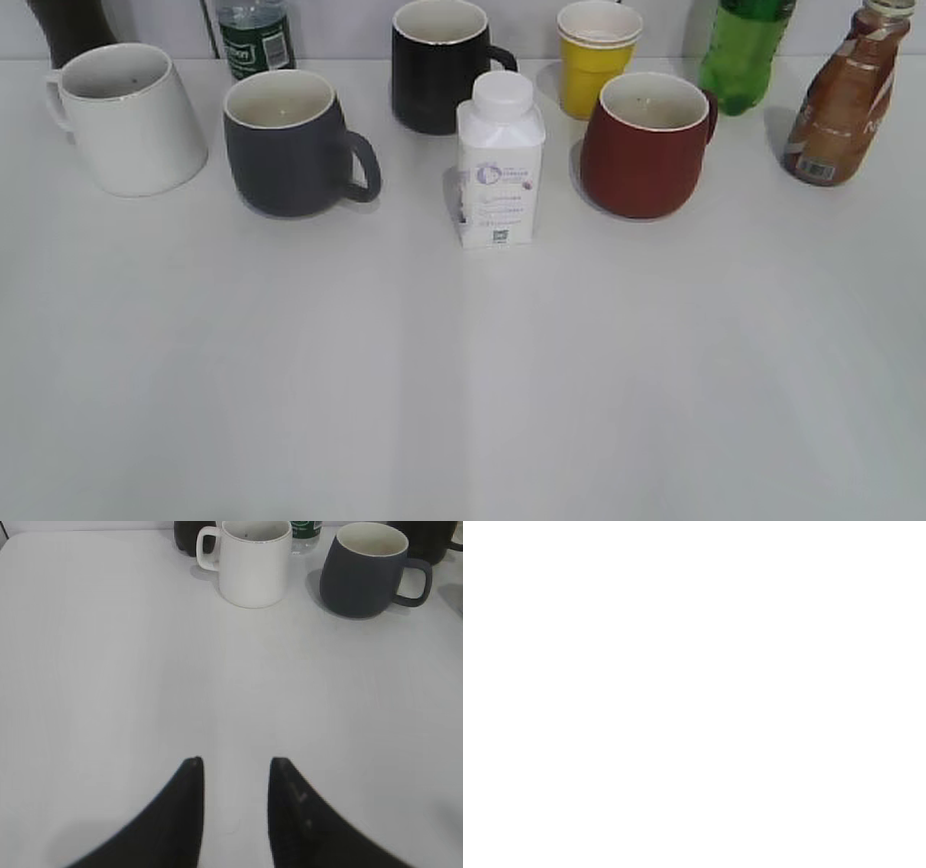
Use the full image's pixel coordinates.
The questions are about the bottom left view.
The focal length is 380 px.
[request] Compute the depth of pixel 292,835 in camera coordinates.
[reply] 84 mm.
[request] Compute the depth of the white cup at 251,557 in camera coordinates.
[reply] 424 mm.
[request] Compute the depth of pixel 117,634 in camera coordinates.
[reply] 435 mm.
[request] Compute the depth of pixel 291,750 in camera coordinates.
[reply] 336 mm.
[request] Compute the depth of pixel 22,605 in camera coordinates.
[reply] 470 mm.
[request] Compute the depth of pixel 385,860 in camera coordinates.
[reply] 68 mm.
